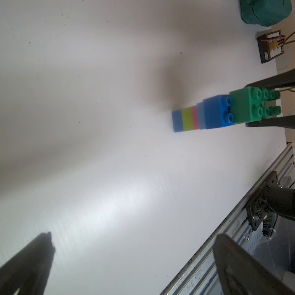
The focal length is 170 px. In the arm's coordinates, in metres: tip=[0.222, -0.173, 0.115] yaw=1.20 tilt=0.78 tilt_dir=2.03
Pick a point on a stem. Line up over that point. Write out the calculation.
Stem: at (184, 120)
Where the gripper would land: (80, 203)
Error right in the picture ≈ 0.142 m
Error up in the picture ≈ 0.099 m
Picture right, in the arm's axes = (cos(yaw), sin(yaw)) = (cos(1.20), sin(1.20)) = (0.362, 0.932)
Picture up, in the arm's axes = (-sin(yaw), cos(yaw)) = (-0.932, 0.362)
Move = error right × picture right + error up × picture up = 0.142 × (0.362, 0.932) + 0.099 × (-0.932, 0.362) = (-0.041, 0.168) m
Target = tip + move = (0.222, -0.173) + (-0.041, 0.168) = (0.181, -0.005) m
Length of the move = √((-0.041)² + 0.168²) = 0.173 m
Lined up before the move (within 0.02 m)? 0.173 ≥ 0.02, so no
